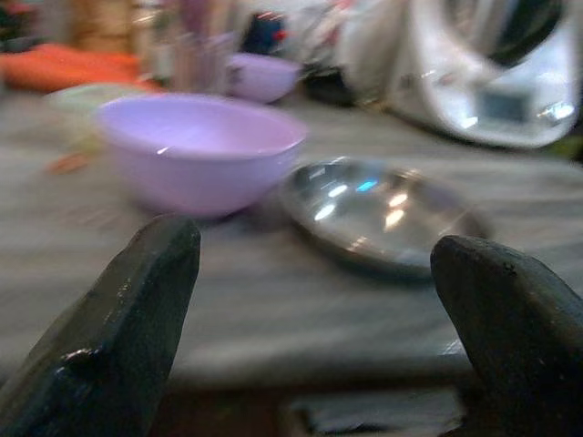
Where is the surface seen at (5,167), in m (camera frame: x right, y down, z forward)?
(-0.223, -0.037, 0.284)

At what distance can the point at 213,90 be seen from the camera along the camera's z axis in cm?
43.5

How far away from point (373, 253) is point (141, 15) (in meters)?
0.582

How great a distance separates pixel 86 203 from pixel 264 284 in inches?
5.63

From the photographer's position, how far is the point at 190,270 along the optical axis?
93 mm

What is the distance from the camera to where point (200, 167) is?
208 millimetres

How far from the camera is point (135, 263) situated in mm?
72

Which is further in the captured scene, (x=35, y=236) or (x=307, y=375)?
(x=35, y=236)

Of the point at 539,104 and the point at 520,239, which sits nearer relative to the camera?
the point at 520,239

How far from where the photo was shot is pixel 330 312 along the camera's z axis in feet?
0.669

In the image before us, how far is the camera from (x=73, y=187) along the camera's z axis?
0.893 feet

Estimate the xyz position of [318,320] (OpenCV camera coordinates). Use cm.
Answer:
(1.2, 5.6, 19.7)

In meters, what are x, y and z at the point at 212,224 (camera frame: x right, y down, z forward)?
(-0.057, 0.006, 0.257)

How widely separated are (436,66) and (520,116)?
0.533ft

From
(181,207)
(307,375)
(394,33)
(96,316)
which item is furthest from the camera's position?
(394,33)

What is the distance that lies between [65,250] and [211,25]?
30.1 centimetres

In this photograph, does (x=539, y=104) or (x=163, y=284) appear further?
(x=539, y=104)

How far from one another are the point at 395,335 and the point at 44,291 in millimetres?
181

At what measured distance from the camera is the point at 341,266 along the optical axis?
0.788ft

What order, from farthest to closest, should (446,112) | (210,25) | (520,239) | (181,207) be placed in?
(446,112) > (210,25) > (520,239) > (181,207)

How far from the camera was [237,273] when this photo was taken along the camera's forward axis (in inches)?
8.65

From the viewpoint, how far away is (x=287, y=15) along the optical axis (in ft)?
2.331

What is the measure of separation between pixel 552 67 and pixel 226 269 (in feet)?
2.298
